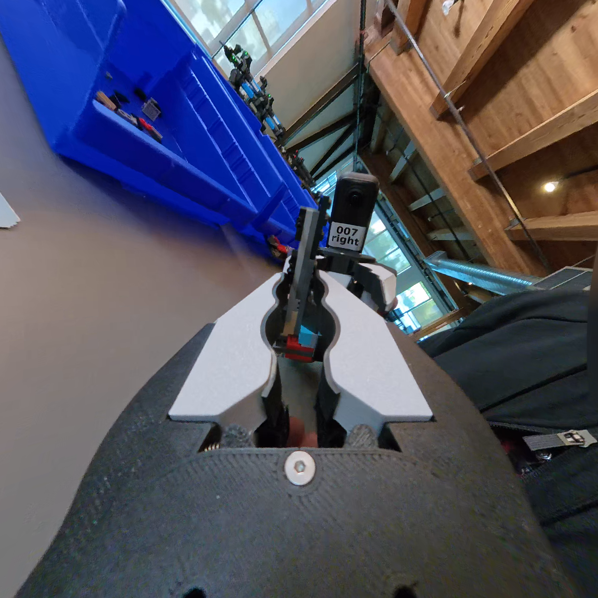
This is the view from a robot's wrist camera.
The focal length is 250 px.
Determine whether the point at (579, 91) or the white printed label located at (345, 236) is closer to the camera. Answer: Going with the white printed label located at (345, 236).
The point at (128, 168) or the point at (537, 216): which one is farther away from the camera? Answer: The point at (537, 216) is further.
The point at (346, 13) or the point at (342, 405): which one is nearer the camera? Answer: The point at (342, 405), it seems.
